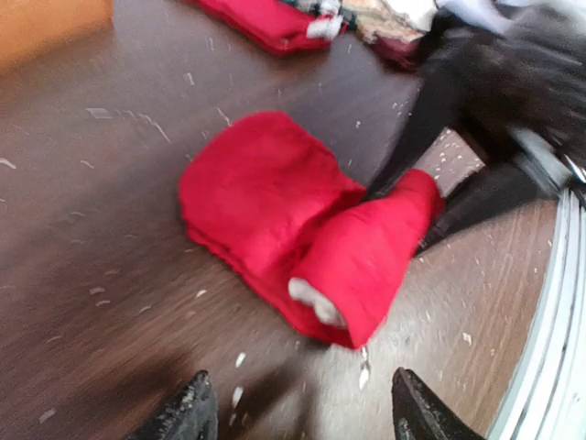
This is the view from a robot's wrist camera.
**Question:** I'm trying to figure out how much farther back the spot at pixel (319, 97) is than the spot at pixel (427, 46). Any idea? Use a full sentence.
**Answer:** Along the depth axis, the spot at pixel (319, 97) lies beyond the spot at pixel (427, 46) by 9.5 cm.

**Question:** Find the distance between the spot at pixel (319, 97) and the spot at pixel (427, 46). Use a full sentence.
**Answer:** The real-world distance between the spot at pixel (319, 97) and the spot at pixel (427, 46) is approximately 10.5 cm.

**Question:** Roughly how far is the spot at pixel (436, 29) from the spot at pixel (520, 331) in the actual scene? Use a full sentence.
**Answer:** The distance from the spot at pixel (436, 29) to the spot at pixel (520, 331) is 20.4 cm.

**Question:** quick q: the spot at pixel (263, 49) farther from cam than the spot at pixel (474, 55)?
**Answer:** yes

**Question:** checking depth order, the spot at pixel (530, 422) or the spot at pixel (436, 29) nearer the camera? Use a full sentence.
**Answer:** Of the spot at pixel (530, 422) and the spot at pixel (436, 29), the camera is closer to the spot at pixel (436, 29).

